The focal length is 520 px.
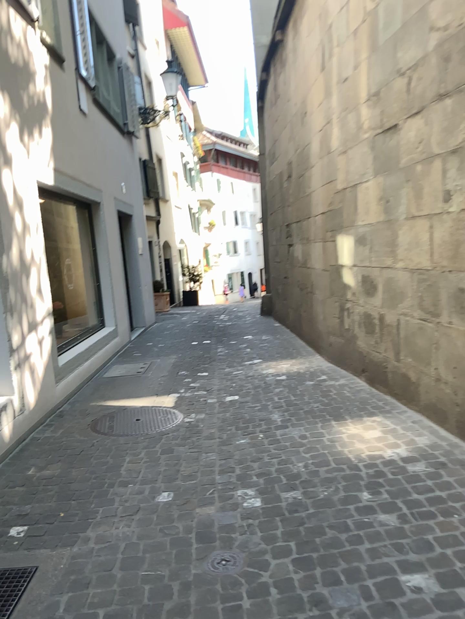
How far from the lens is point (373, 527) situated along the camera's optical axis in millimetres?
2289

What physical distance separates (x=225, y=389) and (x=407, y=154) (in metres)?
2.60

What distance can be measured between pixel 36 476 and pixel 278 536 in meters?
1.67

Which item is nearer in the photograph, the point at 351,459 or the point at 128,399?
the point at 351,459

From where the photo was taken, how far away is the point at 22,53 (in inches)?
169

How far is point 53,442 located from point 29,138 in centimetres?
258

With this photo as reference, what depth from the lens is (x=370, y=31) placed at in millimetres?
4035

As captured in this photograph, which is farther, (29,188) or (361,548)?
(29,188)

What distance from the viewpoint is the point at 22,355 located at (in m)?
4.00

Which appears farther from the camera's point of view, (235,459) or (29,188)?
(29,188)

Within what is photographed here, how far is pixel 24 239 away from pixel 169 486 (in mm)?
2455

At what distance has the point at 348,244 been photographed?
4.72m

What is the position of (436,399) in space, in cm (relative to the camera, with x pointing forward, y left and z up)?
(334, -131, -59)

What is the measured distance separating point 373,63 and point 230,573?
3.70 m

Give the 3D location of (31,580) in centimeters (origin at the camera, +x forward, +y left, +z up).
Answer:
(217, 85, -115)

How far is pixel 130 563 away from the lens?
7.30 feet

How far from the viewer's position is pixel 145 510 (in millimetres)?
2668

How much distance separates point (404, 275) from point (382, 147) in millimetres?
997

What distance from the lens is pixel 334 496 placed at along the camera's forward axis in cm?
260

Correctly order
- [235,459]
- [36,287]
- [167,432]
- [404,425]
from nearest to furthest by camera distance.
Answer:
[235,459] < [404,425] < [167,432] < [36,287]

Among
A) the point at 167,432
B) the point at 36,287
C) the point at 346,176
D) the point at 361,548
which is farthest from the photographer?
the point at 346,176

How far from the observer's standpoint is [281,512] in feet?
8.20

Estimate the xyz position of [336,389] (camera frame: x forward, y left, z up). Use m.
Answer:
(4.45, -0.89, -0.71)
